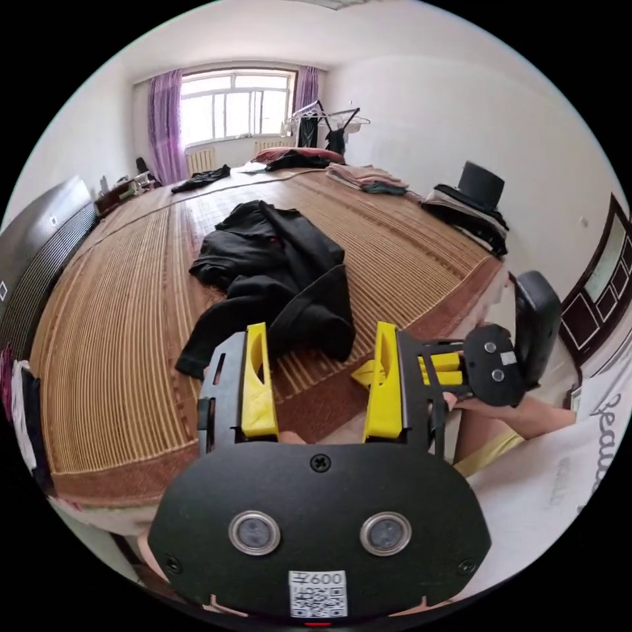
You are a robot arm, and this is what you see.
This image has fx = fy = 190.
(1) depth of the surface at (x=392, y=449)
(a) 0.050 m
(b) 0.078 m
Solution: (a) 0.050 m
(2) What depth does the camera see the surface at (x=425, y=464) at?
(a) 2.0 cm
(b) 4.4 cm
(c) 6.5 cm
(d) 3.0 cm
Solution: (b) 4.4 cm
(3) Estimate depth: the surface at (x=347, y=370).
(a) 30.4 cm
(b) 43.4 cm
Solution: (a) 30.4 cm
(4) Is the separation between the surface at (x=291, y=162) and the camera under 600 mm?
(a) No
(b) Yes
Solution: (a) No
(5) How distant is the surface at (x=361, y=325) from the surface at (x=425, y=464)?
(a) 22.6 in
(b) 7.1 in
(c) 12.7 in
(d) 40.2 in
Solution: (c) 12.7 in
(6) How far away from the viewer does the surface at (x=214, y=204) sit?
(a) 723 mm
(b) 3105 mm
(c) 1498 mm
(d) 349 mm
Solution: (a) 723 mm
